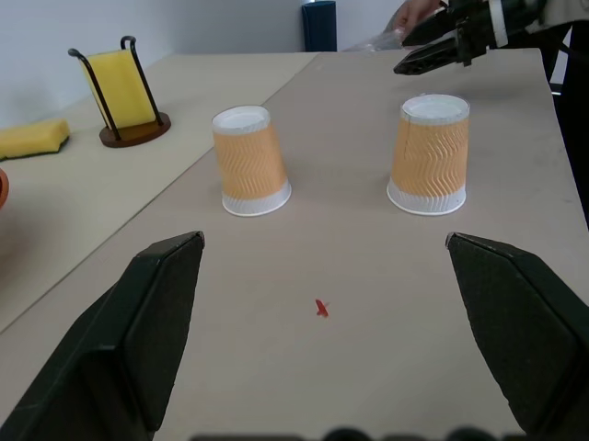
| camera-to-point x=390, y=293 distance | 24.9 centimeters |
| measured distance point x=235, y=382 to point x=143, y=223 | 20.2 centimeters |
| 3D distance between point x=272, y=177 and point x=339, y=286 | 12.3 centimeters |
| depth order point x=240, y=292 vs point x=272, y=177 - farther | point x=272, y=177 |
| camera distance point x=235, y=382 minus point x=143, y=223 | -14.1 centimeters |
